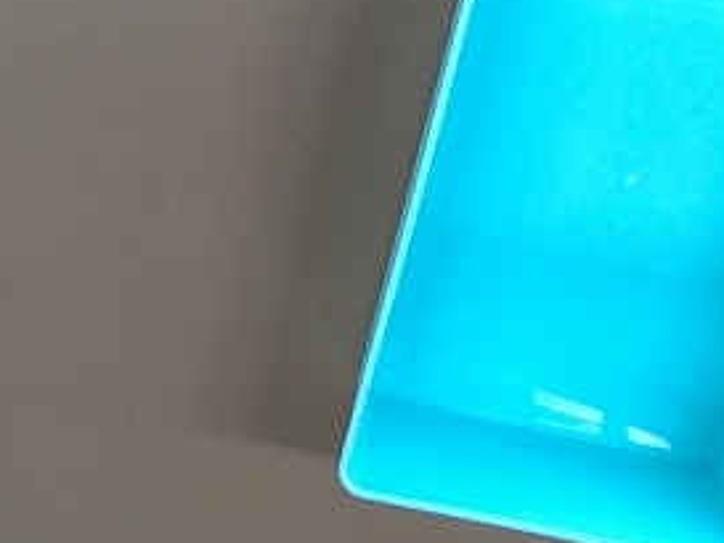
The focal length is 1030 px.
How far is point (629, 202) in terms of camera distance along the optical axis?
55.3 cm

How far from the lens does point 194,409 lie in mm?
587

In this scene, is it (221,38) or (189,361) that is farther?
(189,361)

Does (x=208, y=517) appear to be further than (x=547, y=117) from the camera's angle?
Yes

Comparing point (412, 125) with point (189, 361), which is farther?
point (189, 361)

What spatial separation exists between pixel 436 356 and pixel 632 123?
165mm

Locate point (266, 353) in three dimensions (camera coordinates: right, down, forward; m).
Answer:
(-0.054, 0.046, 0.577)

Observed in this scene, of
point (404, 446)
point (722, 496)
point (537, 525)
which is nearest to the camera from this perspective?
point (537, 525)

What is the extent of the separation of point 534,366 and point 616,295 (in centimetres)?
6.0

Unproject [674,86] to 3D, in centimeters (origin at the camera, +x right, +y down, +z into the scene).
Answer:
(16.3, -9.7, 53.5)

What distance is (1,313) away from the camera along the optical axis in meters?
0.568

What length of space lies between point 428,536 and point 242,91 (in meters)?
0.281

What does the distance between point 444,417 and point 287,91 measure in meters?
0.200

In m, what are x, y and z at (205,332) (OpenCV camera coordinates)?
(-0.087, 0.034, 0.573)

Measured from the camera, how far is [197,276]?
56.3cm

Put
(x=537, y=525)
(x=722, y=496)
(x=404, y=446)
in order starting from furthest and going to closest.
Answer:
(x=722, y=496), (x=404, y=446), (x=537, y=525)

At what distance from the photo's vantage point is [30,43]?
52.6 cm

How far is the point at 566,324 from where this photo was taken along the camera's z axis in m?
0.573

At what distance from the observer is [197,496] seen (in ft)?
1.977

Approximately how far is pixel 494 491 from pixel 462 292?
111 mm

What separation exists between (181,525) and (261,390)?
3.92 inches

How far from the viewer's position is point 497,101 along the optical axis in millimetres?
537

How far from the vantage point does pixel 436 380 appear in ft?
1.911
